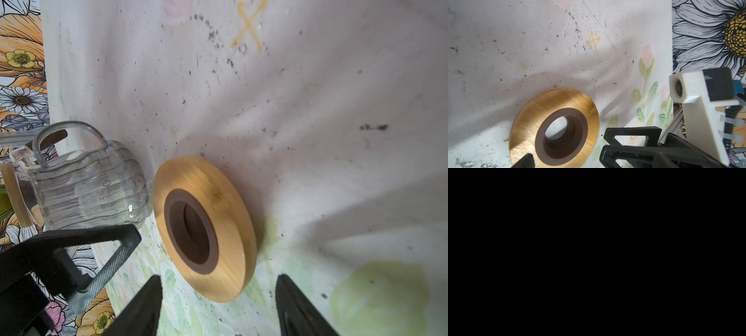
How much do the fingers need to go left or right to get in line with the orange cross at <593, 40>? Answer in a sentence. It's 0.1 centimeters right.
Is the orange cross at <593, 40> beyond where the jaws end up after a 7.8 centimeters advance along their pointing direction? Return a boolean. True
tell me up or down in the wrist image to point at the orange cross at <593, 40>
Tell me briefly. Looks like up.
